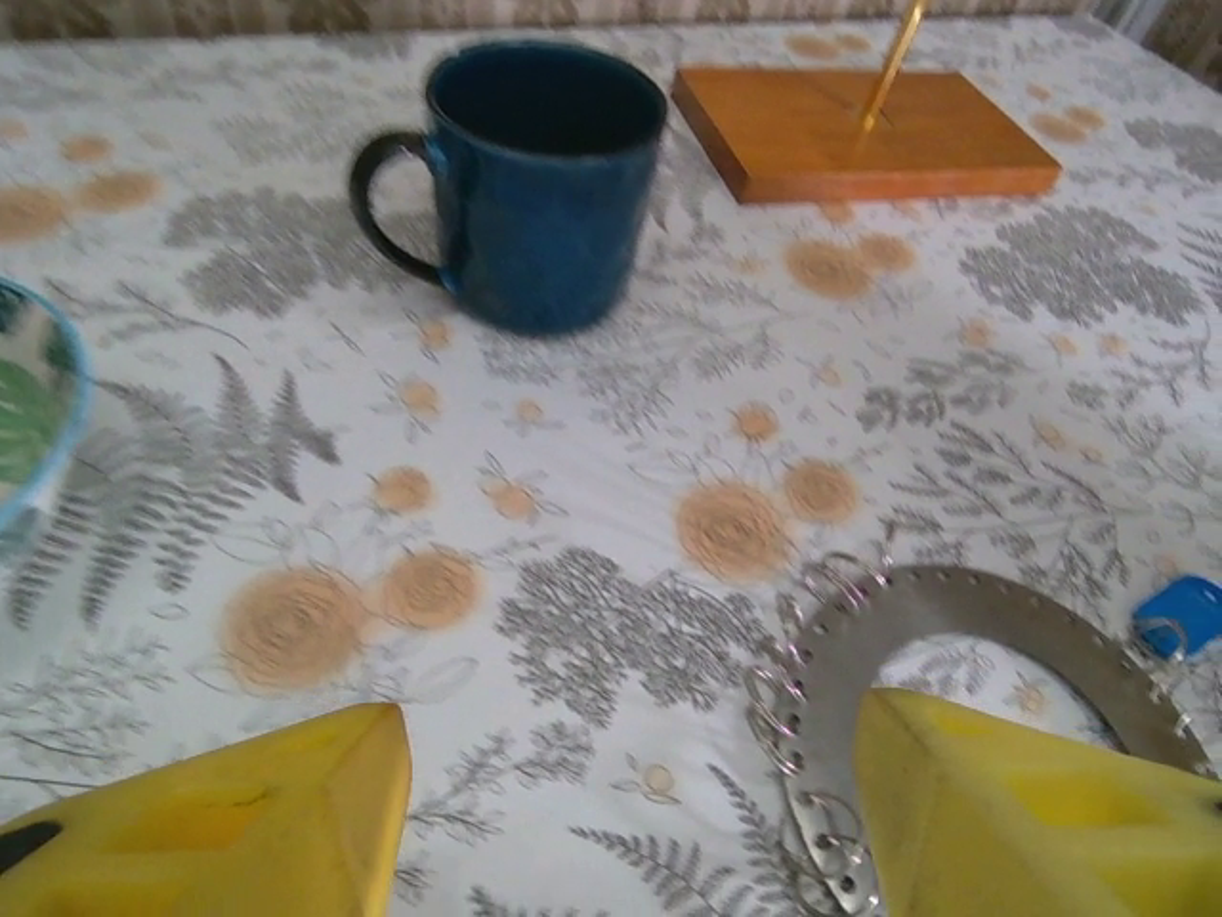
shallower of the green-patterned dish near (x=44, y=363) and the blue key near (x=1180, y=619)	green-patterned dish
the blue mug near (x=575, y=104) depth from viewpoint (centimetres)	30.3
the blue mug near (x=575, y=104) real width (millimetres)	100
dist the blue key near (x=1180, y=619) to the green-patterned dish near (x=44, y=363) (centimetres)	38.0
